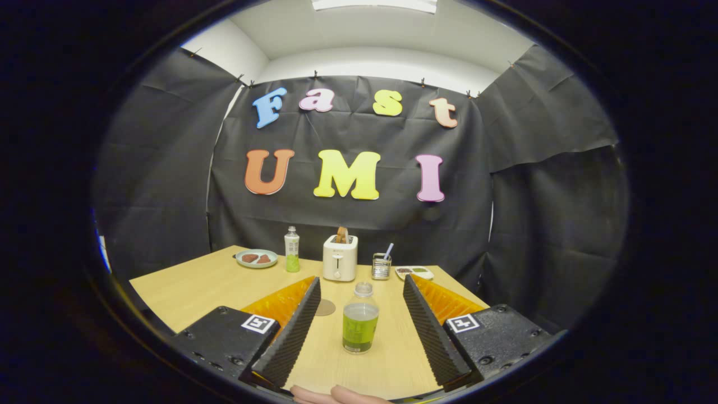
true distance the bottle at [359, 320] to the surface at [336, 175]:
79.4cm
straight-line distance the surface at [445, 134] to the surface at [348, 315]:
110.6cm
the bottle at [359, 320] distance from viewpoint:
21.1cm
the surface at [240, 253] z-depth:
65.8cm
